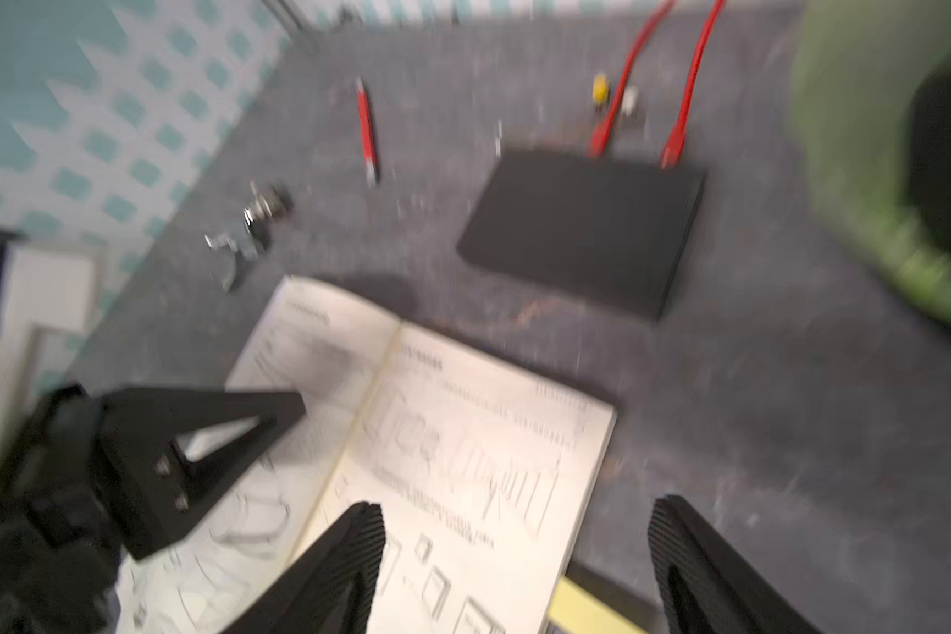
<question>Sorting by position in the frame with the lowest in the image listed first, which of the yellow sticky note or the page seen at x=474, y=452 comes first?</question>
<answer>the yellow sticky note</answer>
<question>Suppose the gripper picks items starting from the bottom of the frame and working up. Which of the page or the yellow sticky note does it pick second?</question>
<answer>the page</answer>
